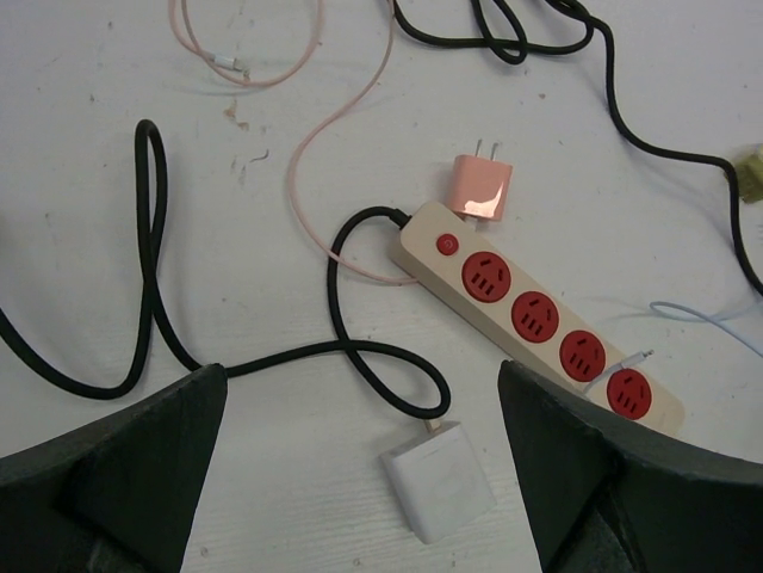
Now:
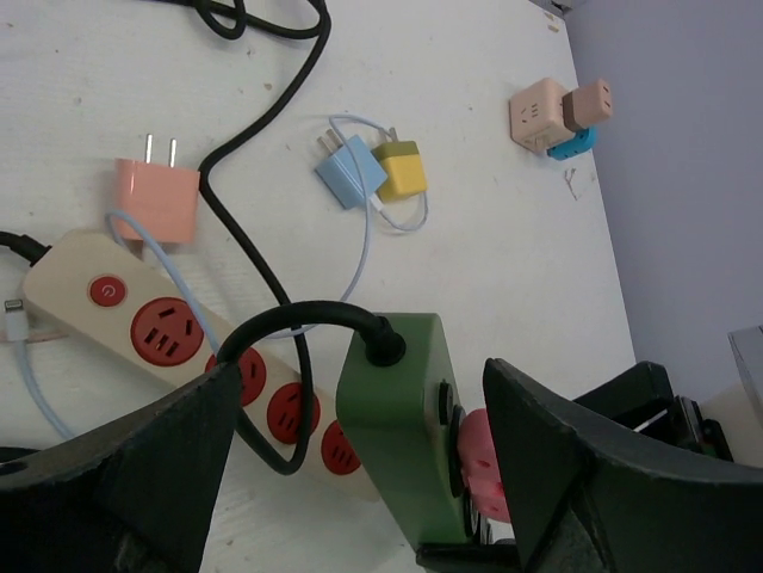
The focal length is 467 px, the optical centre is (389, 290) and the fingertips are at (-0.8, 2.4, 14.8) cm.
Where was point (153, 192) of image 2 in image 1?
[479, 179]
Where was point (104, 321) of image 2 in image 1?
[445, 265]
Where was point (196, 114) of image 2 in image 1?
[491, 124]
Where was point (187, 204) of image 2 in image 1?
[502, 189]
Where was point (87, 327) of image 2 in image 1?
[435, 268]
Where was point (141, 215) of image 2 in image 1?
[470, 196]
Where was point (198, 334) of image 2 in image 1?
[507, 281]
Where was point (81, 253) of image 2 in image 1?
[432, 218]
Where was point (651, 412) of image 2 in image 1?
out of view
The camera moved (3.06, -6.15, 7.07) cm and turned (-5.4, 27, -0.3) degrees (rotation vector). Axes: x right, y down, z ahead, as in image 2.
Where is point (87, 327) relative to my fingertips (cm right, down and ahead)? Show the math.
Same point in image 1: (435, 268)
Lens distortion: small
With the camera's turn undone = (435, 268) rotated by (5.4, -27, 0.3) degrees = (206, 219)
Parallax in x = 206 − 87 = 119 px
Pixels from centre = 206 − 389 = -183 px
Depth = (focal length × move right − pixels from centre × move ahead) ÷ parallax = (467 × 3.06 − (-183) × 7.07) ÷ 119 = (1429.02 − (-1293.81)) ÷ 119 = 2722.83 ÷ 119 = 22.9 cm
Right of the camera ≈ -15.0 cm
Down from the camera ≈ 1.9 cm
From the fingertips = (right, down, depth) − fingertips = (-15.0, 1.9, 22.9) − (-0.8, 2.4, 14.8) = (-14.2, -0.5, 8.1) cm
Would closing now pinch that exact spot? no
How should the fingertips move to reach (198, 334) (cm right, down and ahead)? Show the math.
Same point in image 1: (507, 281)
Lens distortion: small
With the camera's turn undone = (507, 281) rotated by (5.4, -27, 0.3) degrees = (283, 236)
Parallax in y = 236 − 334 = -98 px
Pixels from centre = 236 − 290 = -54 px
Depth = (focal length × move down − pixels from centre × move ahead) ÷ parallax = (467 × (-6.15) − (-54) × 7.07) ÷ (-98) = (-2872.05 − (-381.78)) ÷ (-98) = -2490.27 ÷ (-98) = 25.4 cm
Right of the camera = (x − centre x) × depth ÷ focal length = (198 − 389) × 25.4 ÷ 467 = -10.4 cm
Down from the camera = (y − centre y) × depth ÷ focal length = (334 − 290) × 25.4 ÷ 467 = 2.4 cm
From the fingertips = (right, down, depth) − fingertips = (-10.4, 2.4, 25.4) − (-0.8, 2.4, 14.8) = (-9.6, 0.0, 10.6) cm
Would closing now pinch that exact spot? no
